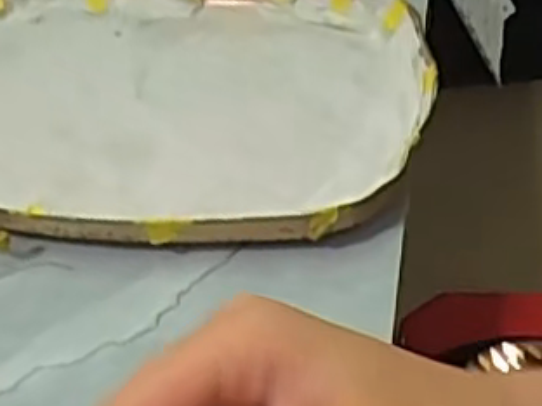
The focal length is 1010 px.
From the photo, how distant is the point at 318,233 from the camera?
1.439 ft

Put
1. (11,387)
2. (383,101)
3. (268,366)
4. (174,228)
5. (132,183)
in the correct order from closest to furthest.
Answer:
(268,366)
(11,387)
(174,228)
(132,183)
(383,101)

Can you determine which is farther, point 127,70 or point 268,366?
point 127,70

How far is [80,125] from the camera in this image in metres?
0.514

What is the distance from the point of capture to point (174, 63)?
1.836 feet

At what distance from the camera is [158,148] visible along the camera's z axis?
0.499 meters

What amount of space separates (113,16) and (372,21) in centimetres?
15.0

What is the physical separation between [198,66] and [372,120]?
102 mm

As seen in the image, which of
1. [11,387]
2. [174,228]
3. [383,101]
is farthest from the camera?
[383,101]

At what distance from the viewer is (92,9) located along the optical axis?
0.611 m

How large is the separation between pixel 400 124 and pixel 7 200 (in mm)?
196

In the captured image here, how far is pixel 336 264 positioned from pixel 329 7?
0.207 metres

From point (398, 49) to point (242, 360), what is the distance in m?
0.360

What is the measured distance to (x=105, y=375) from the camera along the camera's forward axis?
1.320ft

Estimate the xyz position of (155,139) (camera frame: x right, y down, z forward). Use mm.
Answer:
(-57, -31, 505)

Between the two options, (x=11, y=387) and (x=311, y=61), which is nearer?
(x=11, y=387)

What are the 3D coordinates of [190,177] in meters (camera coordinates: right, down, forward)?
(-0.038, -0.012, 0.484)

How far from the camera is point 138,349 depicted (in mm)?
407

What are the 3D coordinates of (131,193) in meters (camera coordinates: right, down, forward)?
(-0.065, -0.004, 0.481)

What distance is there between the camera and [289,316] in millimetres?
240

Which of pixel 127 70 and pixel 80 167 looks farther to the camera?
pixel 127 70

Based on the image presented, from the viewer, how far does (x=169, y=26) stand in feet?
1.940

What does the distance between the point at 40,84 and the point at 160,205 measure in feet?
0.374
